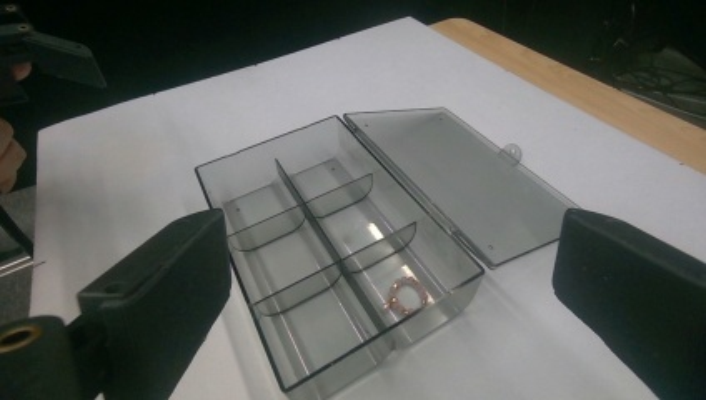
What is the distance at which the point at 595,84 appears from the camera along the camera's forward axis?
0.44m

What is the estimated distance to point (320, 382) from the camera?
18.1 centimetres

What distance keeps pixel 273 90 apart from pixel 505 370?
0.37 m

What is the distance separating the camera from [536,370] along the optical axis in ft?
0.69

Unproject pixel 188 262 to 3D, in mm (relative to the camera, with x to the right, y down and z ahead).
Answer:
(-32, 12, 70)

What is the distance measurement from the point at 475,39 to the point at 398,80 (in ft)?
0.62

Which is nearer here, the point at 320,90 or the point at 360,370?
the point at 360,370

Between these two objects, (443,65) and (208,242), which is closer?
(208,242)

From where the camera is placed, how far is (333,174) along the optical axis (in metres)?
0.33

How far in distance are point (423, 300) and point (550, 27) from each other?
156.7cm

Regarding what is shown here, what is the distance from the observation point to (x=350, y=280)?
0.25 metres

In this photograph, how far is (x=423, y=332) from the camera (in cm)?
21.9

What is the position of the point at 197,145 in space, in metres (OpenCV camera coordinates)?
(-0.159, -0.055, 0.370)

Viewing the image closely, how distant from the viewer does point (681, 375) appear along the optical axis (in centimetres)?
6.3

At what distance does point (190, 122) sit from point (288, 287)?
0.26 m

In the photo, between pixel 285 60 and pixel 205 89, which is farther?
pixel 285 60

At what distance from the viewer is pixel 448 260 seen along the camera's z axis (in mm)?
237
